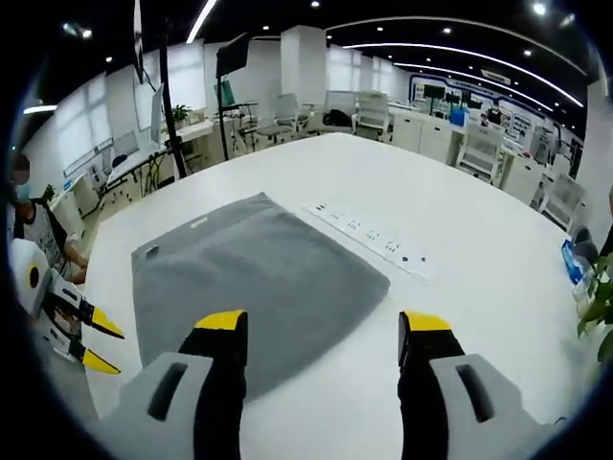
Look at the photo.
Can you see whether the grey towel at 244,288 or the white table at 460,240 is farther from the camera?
white table

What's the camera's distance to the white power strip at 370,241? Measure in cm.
33.5

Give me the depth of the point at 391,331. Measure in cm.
20.8

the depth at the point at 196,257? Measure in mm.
306

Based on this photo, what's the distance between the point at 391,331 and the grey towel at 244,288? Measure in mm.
201

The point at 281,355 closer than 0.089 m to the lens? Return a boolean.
false

